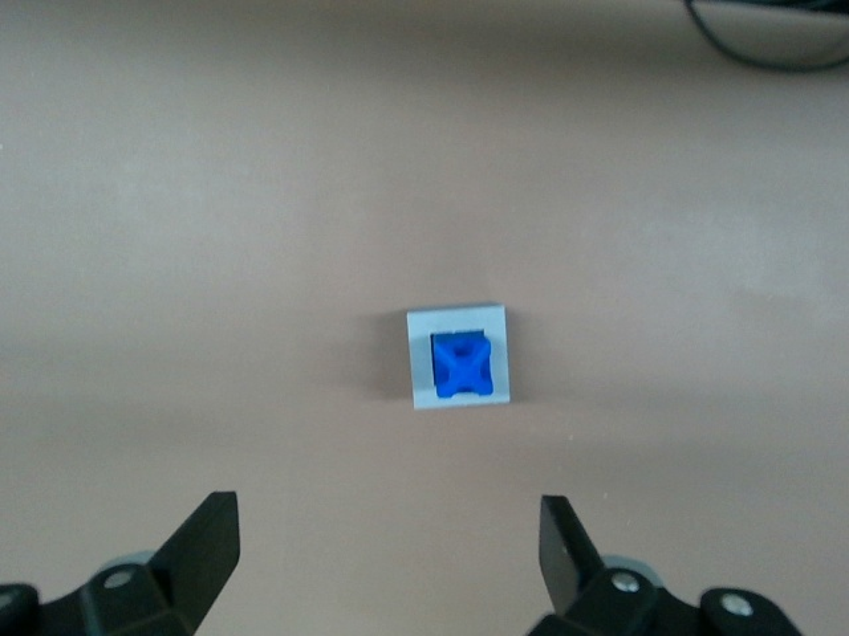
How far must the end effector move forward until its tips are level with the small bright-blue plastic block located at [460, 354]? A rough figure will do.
10 in in the pointing direction.
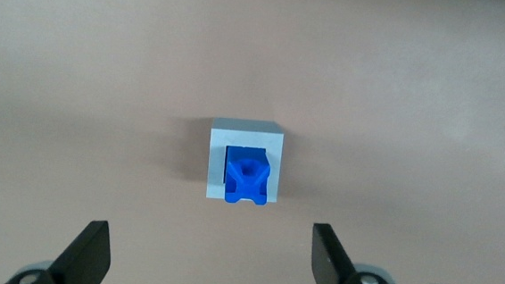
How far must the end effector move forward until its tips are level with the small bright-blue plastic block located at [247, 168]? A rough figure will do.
8 in in the pointing direction.
